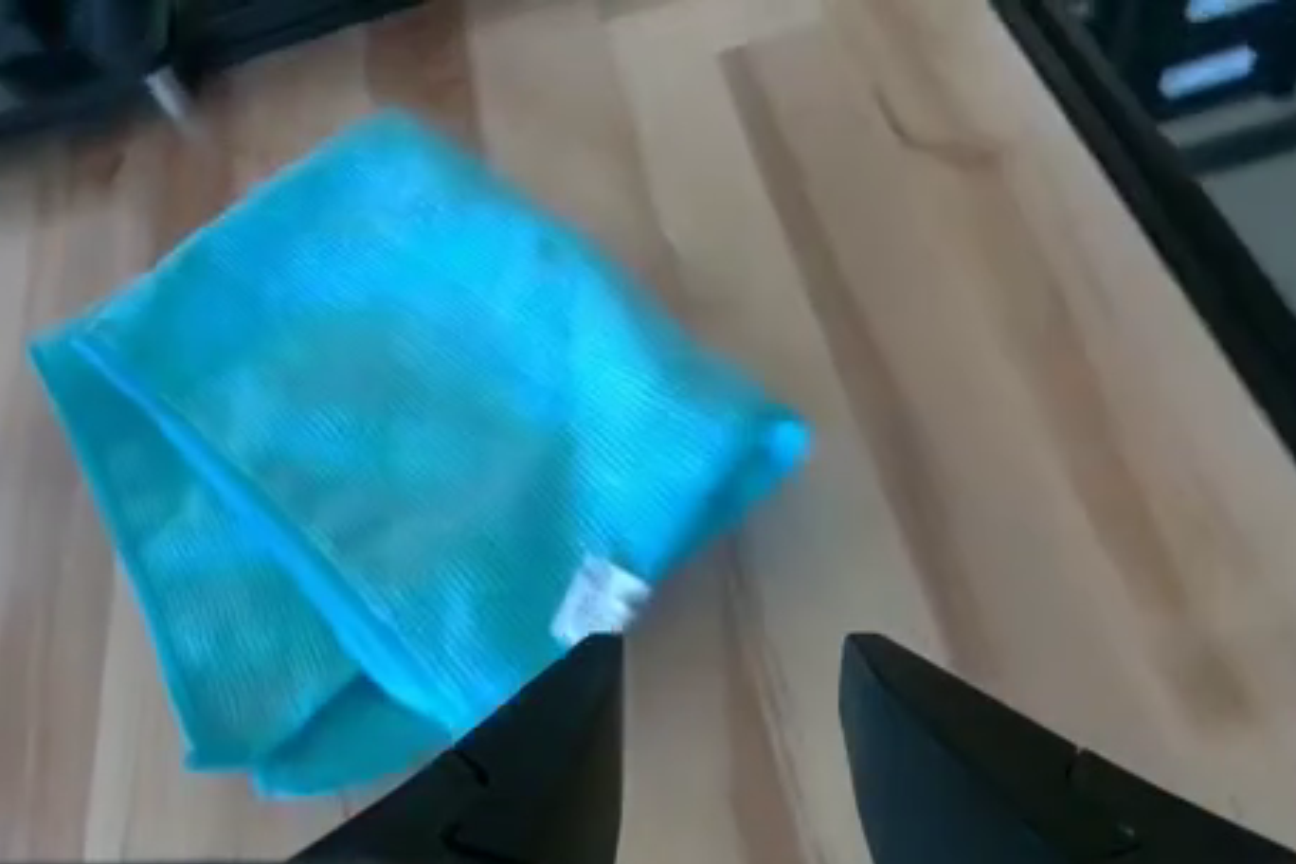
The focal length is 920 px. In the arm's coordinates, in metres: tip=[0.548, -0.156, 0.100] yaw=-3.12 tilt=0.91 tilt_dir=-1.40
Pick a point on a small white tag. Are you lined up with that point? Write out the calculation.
Small white tag: pixel (621, 592)
Going straight down, the gripper lands at: (806, 854)
Gap right in the image ≈ -0.034 m
Gap up in the image ≈ 0.052 m
Image right, in the arm's axes = (cos(yaw), sin(yaw)) = (cos(-3.12), sin(-3.12)) = (-1.000, -0.022)
Image up, in the arm's axes = (-sin(yaw), cos(yaw)) = (0.022, -1.000)
Move = gap right * image right + gap up * image up = -0.034 * (-1.000, -0.022) + 0.052 * (0.022, -1.000) = (0.035, -0.051) m
New position = tip + move = (0.548, -0.156) + (0.035, -0.051) = (0.583, -0.207) m
Length of the move = sqrt(0.035^2 + (-0.051)^2) = 0.062 m
Lined up (within 0.02 m)? 0.062 >= 0.02, so no
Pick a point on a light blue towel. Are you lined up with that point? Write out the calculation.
Light blue towel: pixel (402, 416)
Going straight down, the gripper lands at: (806, 854)
Gap right in the image ≈ -0.091 m
Gap up in the image ≈ 0.104 m
Image right, in the arm's axes = (cos(yaw), sin(yaw)) = (cos(-3.12), sin(-3.12)) = (-1.000, -0.022)
Image up, in the arm's axes = (-sin(yaw), cos(yaw)) = (0.022, -1.000)
Move = gap right * image right + gap up * image up = -0.091 * (-1.000, -0.022) + 0.104 * (0.022, -1.000) = (0.093, -0.102) m
New position = tip + move = (0.548, -0.156) + (0.093, -0.102) = (0.641, -0.258) m
Length of the move = sqrt(0.093^2 + (-0.102)^2) = 0.138 m
Lined up (within 0.02 m)? 0.138 >= 0.02, so no
